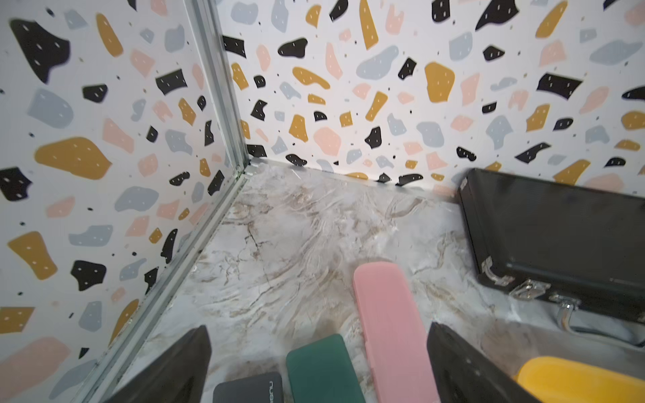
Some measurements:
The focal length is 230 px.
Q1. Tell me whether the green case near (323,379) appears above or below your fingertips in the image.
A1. below

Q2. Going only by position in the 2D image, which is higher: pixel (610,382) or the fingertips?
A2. the fingertips

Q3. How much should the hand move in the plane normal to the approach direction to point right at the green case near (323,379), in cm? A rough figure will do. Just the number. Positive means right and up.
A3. (+1, -17)

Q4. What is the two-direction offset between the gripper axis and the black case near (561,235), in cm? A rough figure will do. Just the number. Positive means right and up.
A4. (+35, -9)

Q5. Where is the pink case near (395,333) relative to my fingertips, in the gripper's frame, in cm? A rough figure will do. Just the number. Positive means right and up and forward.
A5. (+10, -17, +13)

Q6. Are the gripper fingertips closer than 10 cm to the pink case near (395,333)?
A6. no

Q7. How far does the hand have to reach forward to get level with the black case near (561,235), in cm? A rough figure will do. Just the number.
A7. 21

